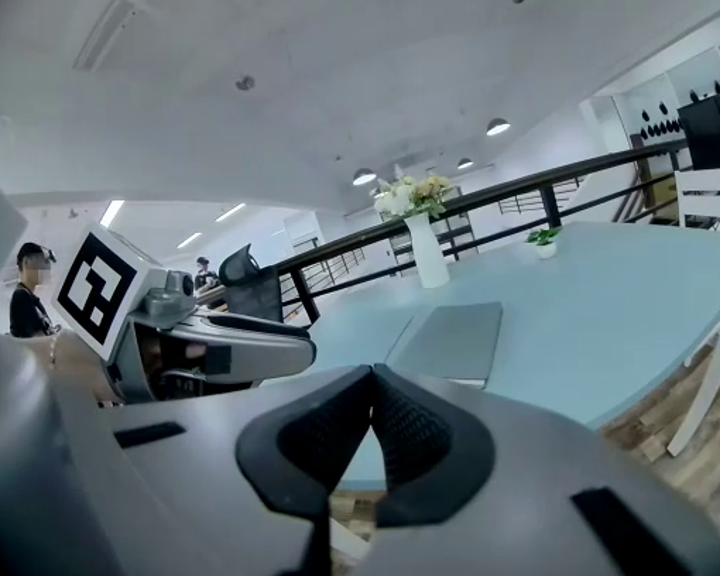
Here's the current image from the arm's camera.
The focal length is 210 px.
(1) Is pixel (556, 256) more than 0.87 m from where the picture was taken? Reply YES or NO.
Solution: NO
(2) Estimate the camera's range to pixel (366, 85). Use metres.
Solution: about 2.46 m
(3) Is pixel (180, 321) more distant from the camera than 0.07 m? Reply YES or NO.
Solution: YES
